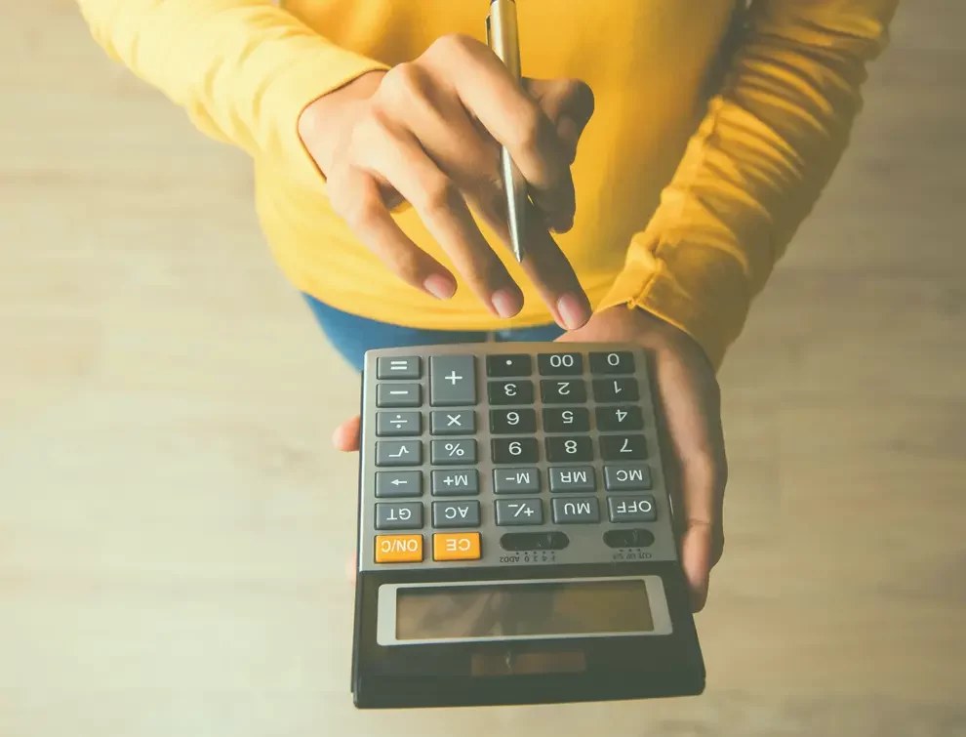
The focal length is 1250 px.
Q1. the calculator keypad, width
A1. about 14.2 centimeters

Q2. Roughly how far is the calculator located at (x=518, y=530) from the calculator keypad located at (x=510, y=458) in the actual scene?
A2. about 3.7 centimeters

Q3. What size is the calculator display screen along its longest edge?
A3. about 11.3 centimeters

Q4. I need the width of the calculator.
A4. about 15.0 centimeters

